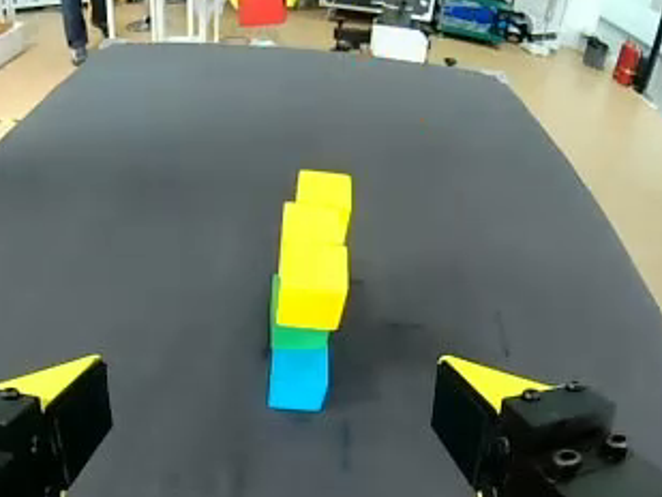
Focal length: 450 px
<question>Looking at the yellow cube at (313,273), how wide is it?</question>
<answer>32 millimetres.</answer>
